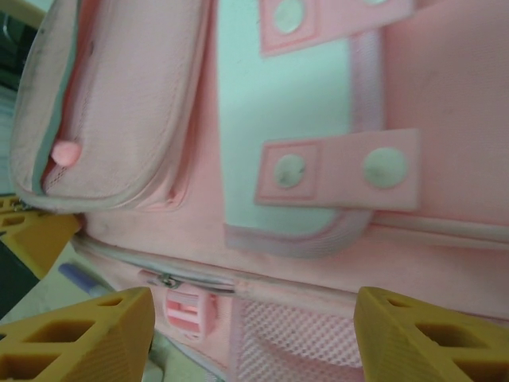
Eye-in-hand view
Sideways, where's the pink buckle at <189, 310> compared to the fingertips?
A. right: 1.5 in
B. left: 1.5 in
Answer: B
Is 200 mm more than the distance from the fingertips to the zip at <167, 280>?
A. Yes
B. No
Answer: A
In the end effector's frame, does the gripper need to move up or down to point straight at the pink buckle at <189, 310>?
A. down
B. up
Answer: A
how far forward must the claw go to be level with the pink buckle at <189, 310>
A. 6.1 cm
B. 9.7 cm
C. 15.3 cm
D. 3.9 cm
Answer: A
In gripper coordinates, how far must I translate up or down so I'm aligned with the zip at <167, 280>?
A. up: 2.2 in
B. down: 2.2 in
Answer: B
